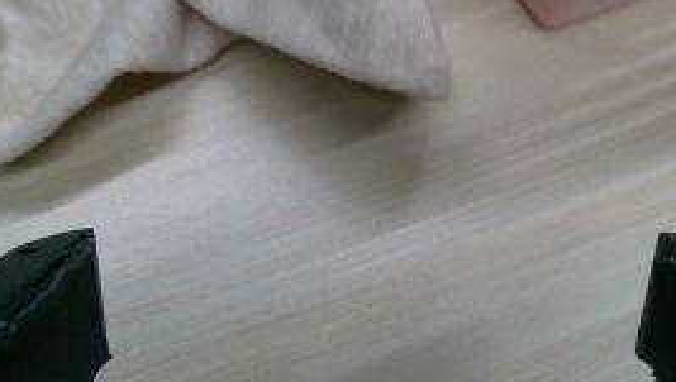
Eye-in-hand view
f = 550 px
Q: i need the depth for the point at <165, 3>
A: 169 mm
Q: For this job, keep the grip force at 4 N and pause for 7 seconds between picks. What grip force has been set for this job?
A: 4 N
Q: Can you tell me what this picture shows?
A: A close view of a pale, wood-grained surface with beige fabric at the upper left, a pinkish corner of something at the top right, and dark gripper fingers at the lower edges.
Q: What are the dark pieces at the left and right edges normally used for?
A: Gripping and picking things up
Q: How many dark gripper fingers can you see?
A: There are two.
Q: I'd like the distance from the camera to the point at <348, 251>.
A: 141 mm
